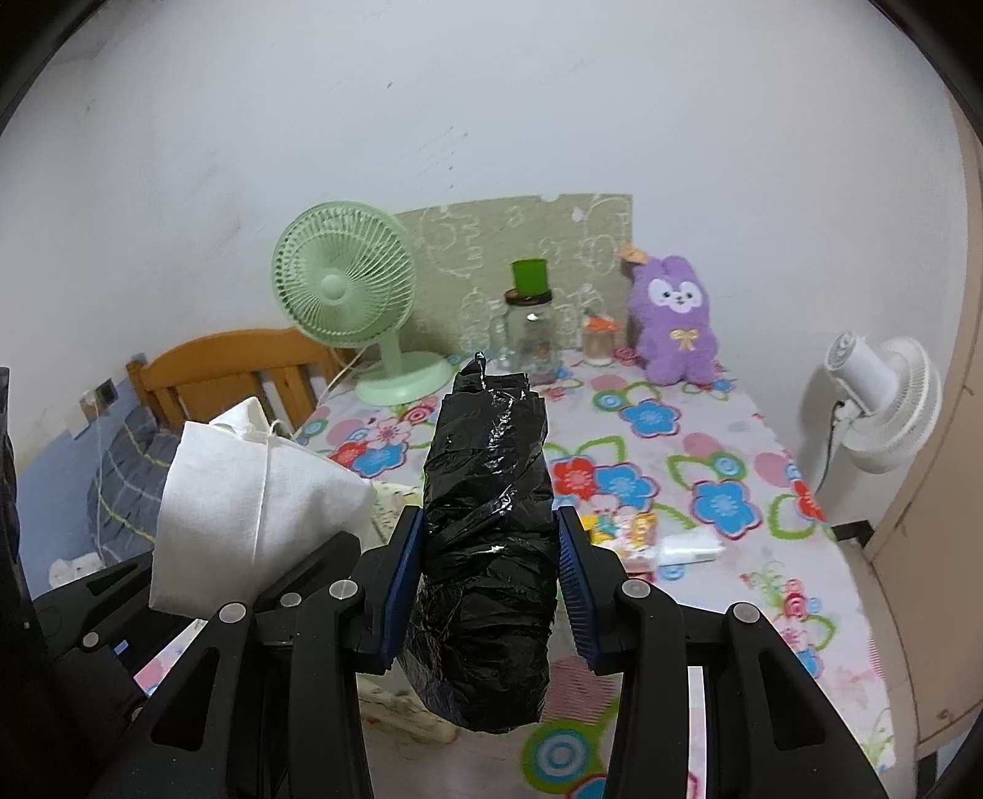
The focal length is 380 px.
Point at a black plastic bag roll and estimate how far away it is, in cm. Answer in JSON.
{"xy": [472, 659], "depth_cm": 7.6}
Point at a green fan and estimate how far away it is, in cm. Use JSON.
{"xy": [343, 262], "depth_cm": 41.9}
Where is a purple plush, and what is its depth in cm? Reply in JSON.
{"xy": [667, 300], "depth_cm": 50.8}
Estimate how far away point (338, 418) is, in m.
0.572
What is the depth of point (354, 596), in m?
0.074
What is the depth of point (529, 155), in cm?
50.2
